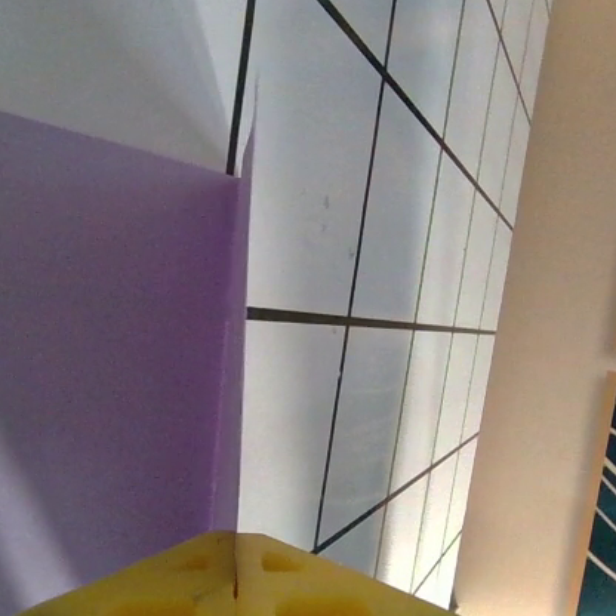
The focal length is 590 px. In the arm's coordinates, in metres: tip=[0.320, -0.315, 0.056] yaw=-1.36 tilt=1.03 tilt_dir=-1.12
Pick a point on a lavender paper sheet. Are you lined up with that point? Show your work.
Lavender paper sheet: pixel (55, 270)
Going straight down, the gripper lands at: (37, 486)
Offset right in the image ≈ 0.008 m
Offset up in the image ≈ 0.042 m
Image right, in the arm's axes = (cos(yaw), sin(yaw)) = (cos(-1.36), sin(-1.36)) = (0.209, -0.978)
Image up, in the arm's axes = (-sin(yaw), cos(yaw)) = (0.978, 0.209)
Move = offset right × image right + offset up × image up = 0.008 × (0.209, -0.978) + 0.042 × (0.978, 0.209) = (0.043, 0.001) m
New position = tip + move = (0.320, -0.315) + (0.043, 0.001) = (0.363, -0.314) m
Distance to move = √(0.043² + 0.001²) = 0.043 m
Lined up (within 0.02 m)? 0.043 ≥ 0.02, so no
